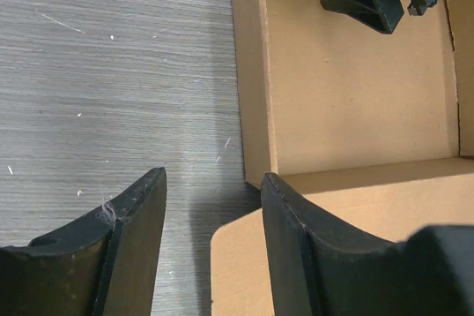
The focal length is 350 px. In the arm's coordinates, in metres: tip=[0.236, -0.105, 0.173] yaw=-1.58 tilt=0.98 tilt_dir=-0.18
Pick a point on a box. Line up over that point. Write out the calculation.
Box: pixel (374, 122)
Where the gripper would land: (167, 166)
Error right in the image ≈ 0.214 m
Error up in the image ≈ 0.046 m
Image right, in the arm's axes = (cos(yaw), sin(yaw)) = (cos(-1.58), sin(-1.58)) = (-0.009, -1.000)
Image up, in the arm's axes = (-sin(yaw), cos(yaw)) = (1.000, -0.009)
Move = error right × image right + error up × image up = 0.214 × (-0.009, -1.000) + 0.046 × (1.000, -0.009) = (0.044, -0.214) m
Goal = tip + move = (0.236, -0.105) + (0.044, -0.214) = (0.280, -0.319) m
Length of the move = √(0.044² + (-0.214)²) = 0.218 m
Lined up to begin with (within 0.02 m)? 0.218 ≥ 0.02, so no
